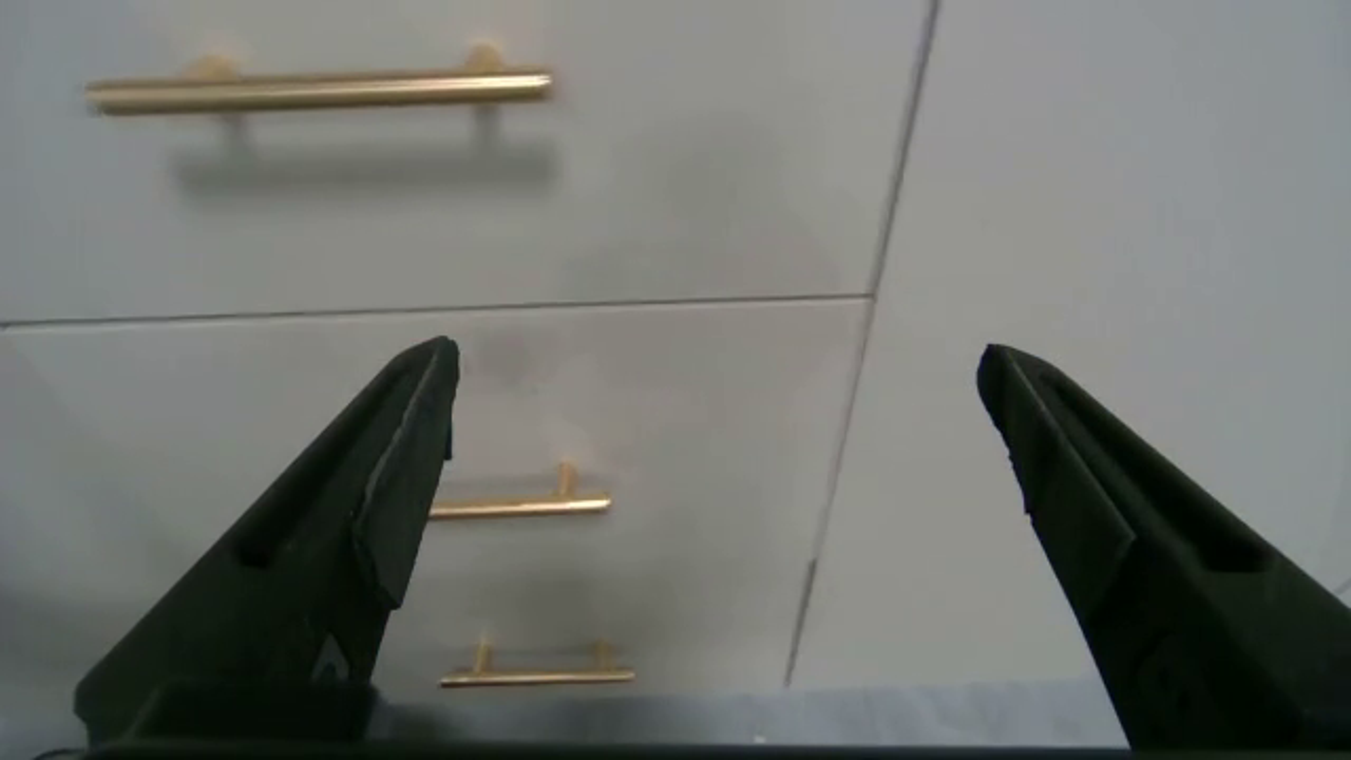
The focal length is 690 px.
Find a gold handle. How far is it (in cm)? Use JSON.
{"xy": [317, 93], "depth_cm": 21.8}
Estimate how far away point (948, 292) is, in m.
0.33
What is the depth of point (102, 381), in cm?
32.2
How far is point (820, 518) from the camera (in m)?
0.46
